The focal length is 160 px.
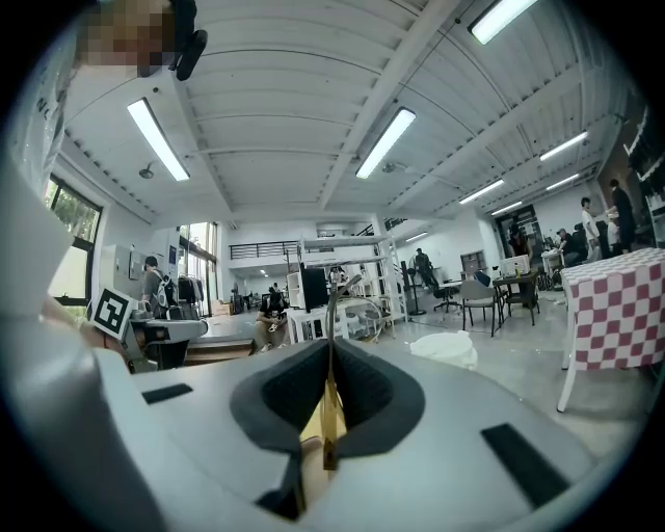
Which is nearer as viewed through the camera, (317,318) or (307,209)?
(317,318)

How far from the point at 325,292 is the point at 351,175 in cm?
212.7

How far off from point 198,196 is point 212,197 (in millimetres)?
261

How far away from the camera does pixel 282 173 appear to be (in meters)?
2.31

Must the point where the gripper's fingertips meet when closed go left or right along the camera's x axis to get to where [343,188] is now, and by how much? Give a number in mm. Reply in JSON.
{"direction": "right", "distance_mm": 247}

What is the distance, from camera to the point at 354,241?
3246mm

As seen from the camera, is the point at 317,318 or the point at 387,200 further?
the point at 387,200

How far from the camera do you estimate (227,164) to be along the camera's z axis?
5.936 feet

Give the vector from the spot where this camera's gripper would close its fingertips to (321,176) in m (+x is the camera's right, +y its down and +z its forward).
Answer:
(-0.170, -1.594, 2.441)

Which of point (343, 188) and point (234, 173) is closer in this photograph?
point (234, 173)

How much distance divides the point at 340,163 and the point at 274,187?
4.188 ft

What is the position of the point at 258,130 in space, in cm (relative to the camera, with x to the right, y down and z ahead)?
(-87.8, -159.8, 144.2)

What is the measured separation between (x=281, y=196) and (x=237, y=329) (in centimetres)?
298.3

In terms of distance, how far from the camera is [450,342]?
16.6 cm

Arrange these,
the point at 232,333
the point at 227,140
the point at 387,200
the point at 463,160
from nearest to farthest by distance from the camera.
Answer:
the point at 227,140, the point at 463,160, the point at 232,333, the point at 387,200

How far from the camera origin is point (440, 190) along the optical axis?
3207mm

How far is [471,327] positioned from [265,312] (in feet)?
11.13

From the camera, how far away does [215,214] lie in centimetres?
266.0

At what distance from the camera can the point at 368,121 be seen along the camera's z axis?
1.37 metres

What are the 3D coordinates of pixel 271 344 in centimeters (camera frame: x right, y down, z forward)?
(-107.3, 144.6, 253.8)

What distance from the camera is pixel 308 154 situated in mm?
2010

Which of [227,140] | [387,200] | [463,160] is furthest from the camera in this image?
[387,200]

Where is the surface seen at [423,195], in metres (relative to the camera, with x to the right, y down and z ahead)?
(2.312, -1.715, 3.457)

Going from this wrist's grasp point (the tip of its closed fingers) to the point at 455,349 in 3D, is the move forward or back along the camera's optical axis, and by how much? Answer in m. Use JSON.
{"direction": "forward", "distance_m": 0.040}

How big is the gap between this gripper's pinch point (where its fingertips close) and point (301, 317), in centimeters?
149.5

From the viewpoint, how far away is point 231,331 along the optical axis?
2822 mm

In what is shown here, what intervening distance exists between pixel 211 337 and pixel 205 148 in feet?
10.32
